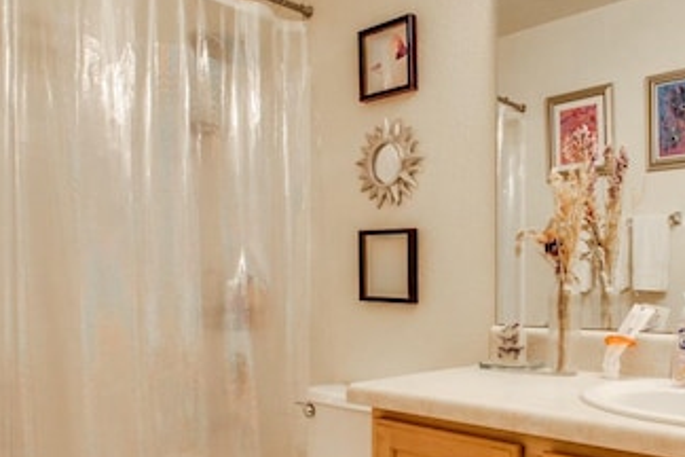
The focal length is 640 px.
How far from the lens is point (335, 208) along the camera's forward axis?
7.50 feet

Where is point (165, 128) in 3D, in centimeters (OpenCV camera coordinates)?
(-52, -29, 195)

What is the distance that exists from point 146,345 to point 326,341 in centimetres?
66

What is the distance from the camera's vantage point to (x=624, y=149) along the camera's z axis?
1525mm

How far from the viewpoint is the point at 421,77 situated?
2.01 metres

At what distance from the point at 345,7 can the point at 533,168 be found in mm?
971

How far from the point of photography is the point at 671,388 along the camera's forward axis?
1259 millimetres

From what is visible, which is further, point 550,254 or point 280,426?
point 280,426

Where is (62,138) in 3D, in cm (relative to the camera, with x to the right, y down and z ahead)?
(-74, -23, 178)

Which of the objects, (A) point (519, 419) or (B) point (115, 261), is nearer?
(A) point (519, 419)

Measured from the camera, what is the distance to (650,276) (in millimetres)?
1470

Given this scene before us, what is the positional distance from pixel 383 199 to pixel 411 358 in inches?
20.5

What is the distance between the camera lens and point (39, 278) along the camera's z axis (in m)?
1.80

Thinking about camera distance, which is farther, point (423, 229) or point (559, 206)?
point (423, 229)

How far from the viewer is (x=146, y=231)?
1.88m

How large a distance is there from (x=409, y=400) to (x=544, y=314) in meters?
0.60

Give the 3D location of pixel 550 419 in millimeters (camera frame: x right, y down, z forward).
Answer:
(344, 316, 1012)

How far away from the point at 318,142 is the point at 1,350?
121cm

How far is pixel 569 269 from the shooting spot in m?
1.58

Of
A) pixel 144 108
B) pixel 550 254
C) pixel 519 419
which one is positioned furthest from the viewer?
pixel 144 108

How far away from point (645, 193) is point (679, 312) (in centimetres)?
29

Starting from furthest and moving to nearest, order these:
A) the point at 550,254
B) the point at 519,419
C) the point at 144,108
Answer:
the point at 144,108, the point at 550,254, the point at 519,419

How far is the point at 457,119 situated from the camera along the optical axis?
190cm
